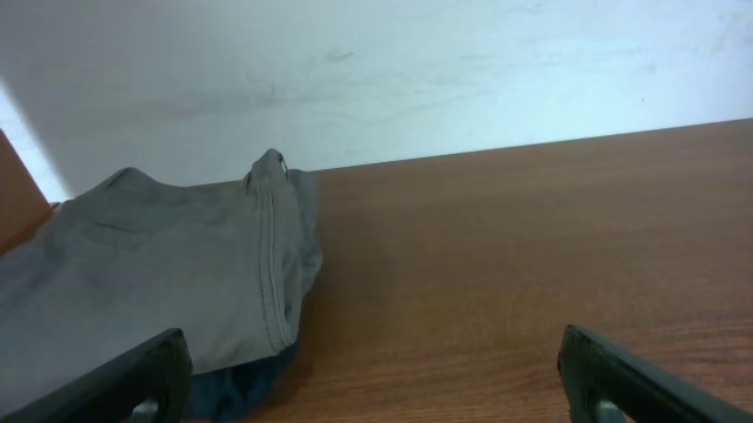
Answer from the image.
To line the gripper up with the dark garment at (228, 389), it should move 9.5 cm to the left and 13.6 cm down.
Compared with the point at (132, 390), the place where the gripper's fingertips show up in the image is higher.
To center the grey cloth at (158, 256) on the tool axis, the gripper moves 16.6 cm to the left and 8.5 cm down.
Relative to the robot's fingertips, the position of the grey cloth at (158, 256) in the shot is higher.
